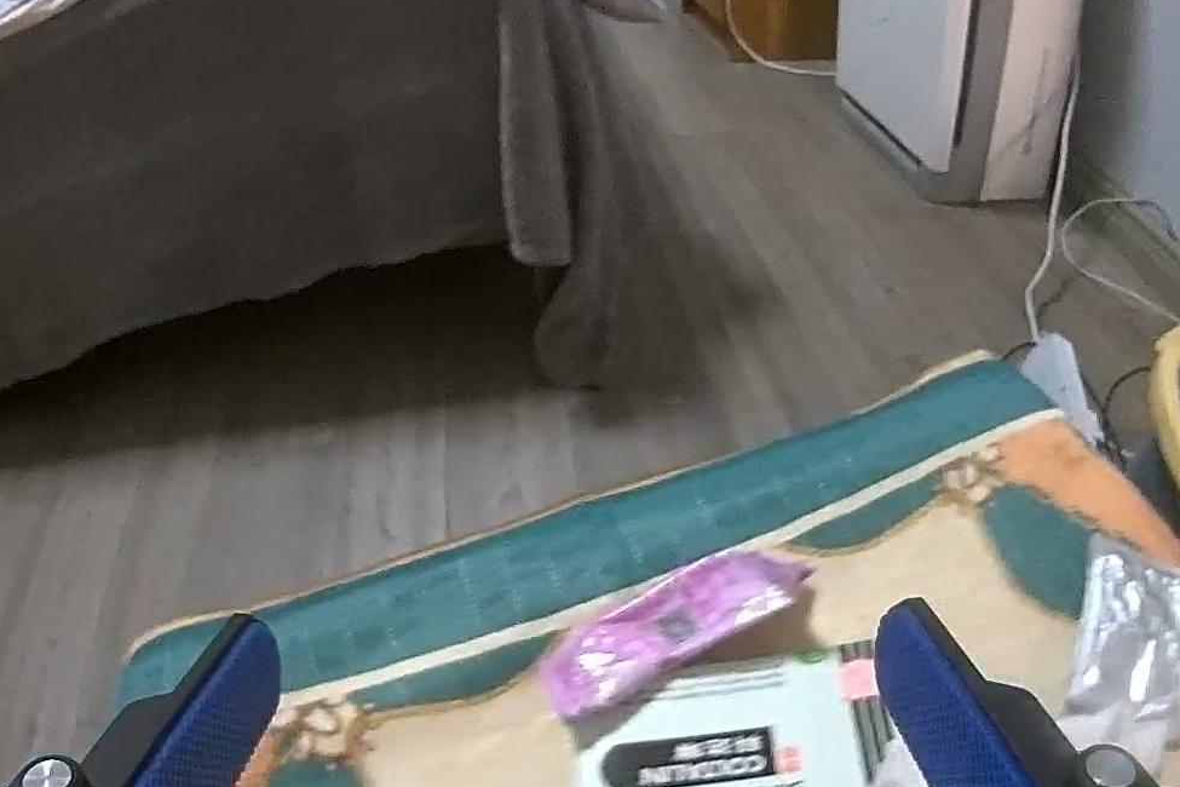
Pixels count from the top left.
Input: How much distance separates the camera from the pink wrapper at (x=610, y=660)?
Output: 26.5 cm
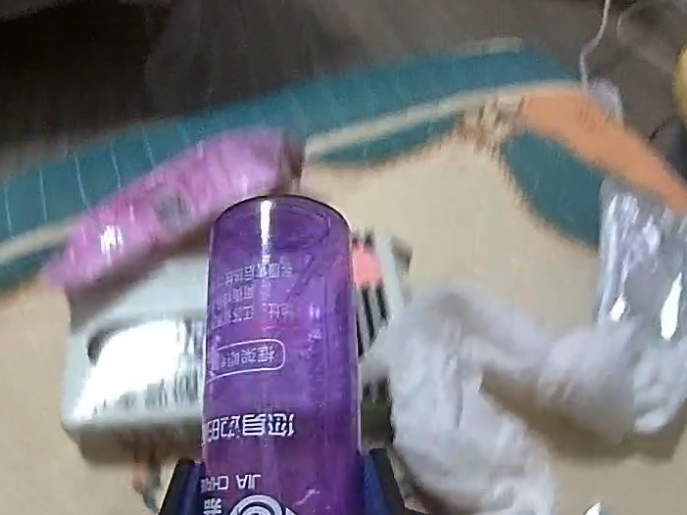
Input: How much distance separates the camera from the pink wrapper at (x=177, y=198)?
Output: 23.1 cm
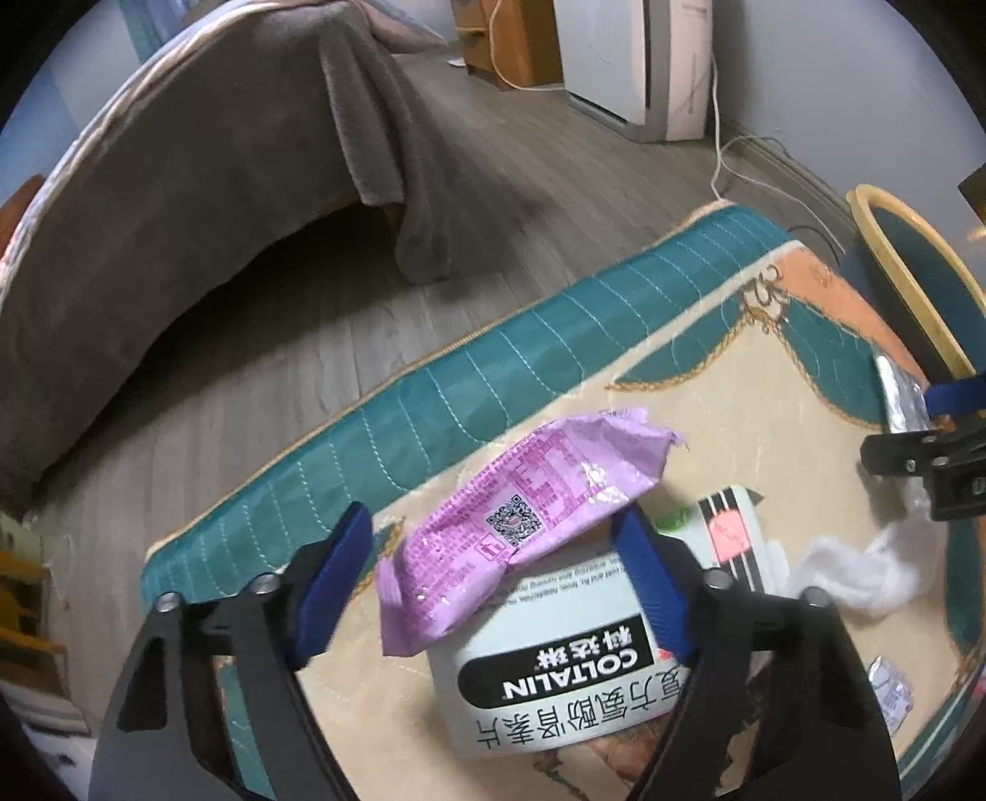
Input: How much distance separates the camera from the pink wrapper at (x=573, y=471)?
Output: 10.8 cm
